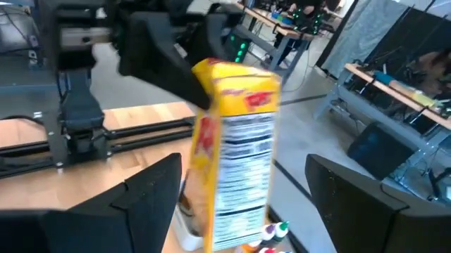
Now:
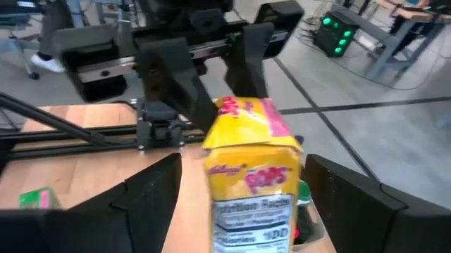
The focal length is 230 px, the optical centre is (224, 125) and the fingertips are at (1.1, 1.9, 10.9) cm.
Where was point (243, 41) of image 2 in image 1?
[205, 27]
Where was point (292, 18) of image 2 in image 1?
[234, 17]
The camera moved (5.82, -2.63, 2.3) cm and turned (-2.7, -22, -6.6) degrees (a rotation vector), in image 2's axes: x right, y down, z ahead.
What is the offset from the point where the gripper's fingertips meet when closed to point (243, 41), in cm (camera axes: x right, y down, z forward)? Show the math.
In image 1: (205, 27)
Lens distortion: small
Corrected for the turn = (205, 27) rotated by (2.7, 22, 6.6) degrees = (309, 12)
Shift in x = 309 − 243 = 66 px
Pixels from centre = 309 − 224 = 85 px
Depth = (focal length × move right − pixels from centre × move ahead) / shift = (230 × 5.82 − 85 × 2.3) / 66 = (1338.6 − 195.5) / 66 = 1143.1 / 66 = 17.3 cm
Right of the camera = (x − centre x) × depth / focal length = (243 − 224) × 17.3 / 230 = 1.4 cm
Down from the camera = (y − centre y) × depth / focal length = (41 − 125) × 17.3 / 230 = -6.3 cm
From the fingertips = (right, down, depth) − fingertips = (1.4, -6.3, 17.3) − (1.1, 1.9, 10.9) = (0.3, -8.2, 6.4) cm
Between the fingers? no
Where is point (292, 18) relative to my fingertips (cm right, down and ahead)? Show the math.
In image 1: (234, 17)
Lens distortion: small
Corrected for the turn = (234, 17) rotated by (2.7, 22, 6.6) degrees = (346, -2)
Shift in x = 346 − 292 = 54 px
Pixels from centre = 346 − 224 = 122 px
Depth = (focal length × move right − pixels from centre × move ahead) / shift = (230 × 5.82 − 122 × 2.3) / 54 = (1338.6 − 280.6) / 54 = 1058 / 54 = 19.6 cm
Right of the camera = (x − centre x) × depth / focal length = (292 − 224) × 19.6 / 230 = 5.8 cm
Down from the camera = (y − centre y) × depth / focal length = (18 − 125) × 19.6 / 230 = -9.1 cm
From the fingertips = (right, down, depth) − fingertips = (5.8, -9.1, 19.6) − (1.1, 1.9, 10.9) = (4.7, -11.0, 8.7) cm
Between the fingers? no
